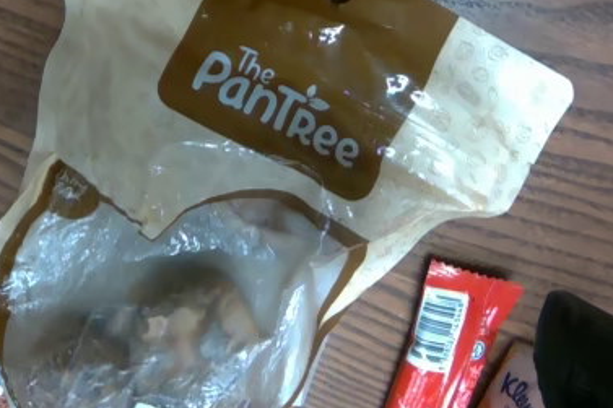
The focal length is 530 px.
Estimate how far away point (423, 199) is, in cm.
15.7
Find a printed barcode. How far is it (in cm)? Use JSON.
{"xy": [444, 303], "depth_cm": 18.8}
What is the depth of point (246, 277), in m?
0.180
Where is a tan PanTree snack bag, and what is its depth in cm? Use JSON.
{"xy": [286, 116], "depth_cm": 15.3}
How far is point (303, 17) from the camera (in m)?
0.156
